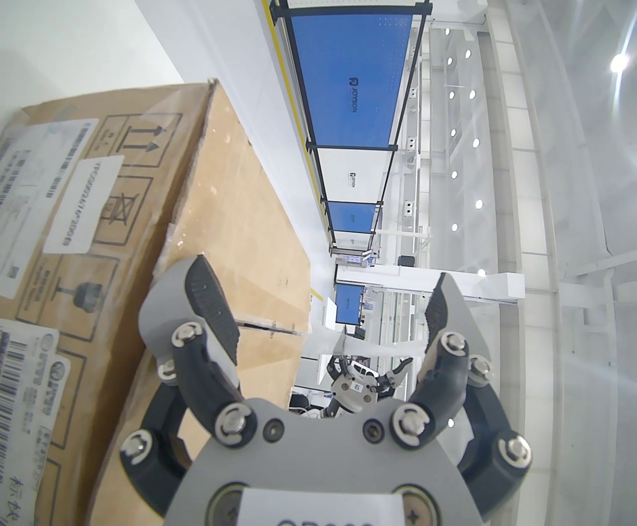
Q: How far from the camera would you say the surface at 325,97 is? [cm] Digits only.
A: 236.1
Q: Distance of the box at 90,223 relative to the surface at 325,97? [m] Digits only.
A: 2.809
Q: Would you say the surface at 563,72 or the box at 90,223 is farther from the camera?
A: surface at 563,72
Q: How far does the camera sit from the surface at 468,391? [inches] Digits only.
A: 3.1
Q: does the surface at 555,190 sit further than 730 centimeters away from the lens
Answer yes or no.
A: No.
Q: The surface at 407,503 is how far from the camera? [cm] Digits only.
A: 4.8
